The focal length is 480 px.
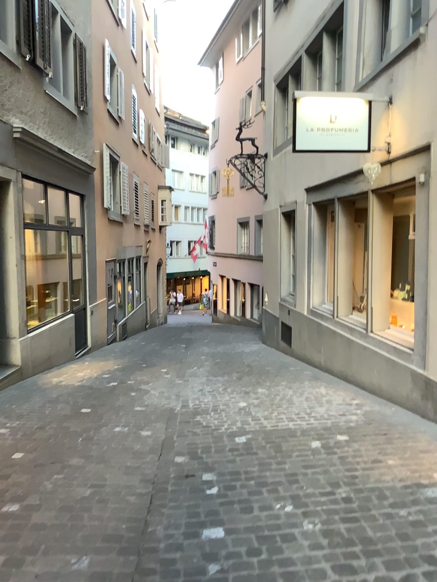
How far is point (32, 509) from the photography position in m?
2.70

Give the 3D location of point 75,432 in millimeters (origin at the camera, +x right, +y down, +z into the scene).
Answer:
(-1210, 1253, 4094)

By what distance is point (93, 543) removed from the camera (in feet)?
7.81

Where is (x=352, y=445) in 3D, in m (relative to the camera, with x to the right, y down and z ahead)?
(1.04, 1.25, 3.72)

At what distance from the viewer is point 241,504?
9.19 feet

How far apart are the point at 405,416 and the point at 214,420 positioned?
1.78m

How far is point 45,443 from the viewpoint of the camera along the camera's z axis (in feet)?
12.4

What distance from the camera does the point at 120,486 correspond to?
3.05 metres

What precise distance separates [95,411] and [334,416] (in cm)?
232

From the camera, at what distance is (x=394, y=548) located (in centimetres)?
229

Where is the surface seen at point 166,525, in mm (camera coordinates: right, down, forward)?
(-276, 1293, 2588)

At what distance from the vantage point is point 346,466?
3316 mm

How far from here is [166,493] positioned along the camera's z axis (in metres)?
2.97

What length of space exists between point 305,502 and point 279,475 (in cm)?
42

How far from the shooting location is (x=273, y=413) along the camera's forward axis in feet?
15.4
